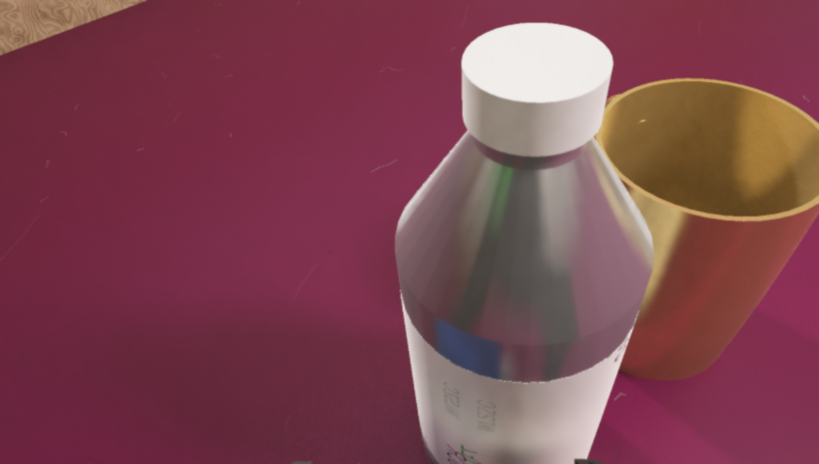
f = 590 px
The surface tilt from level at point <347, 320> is 0 deg.
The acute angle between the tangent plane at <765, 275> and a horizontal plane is 88 deg.
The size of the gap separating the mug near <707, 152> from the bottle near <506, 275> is 2.0 centimetres.
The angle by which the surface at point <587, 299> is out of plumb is 31 deg.
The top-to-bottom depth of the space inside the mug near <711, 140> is 10.2 centimetres.
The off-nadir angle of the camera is 43 deg.
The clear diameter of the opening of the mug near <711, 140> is 7.4 centimetres.
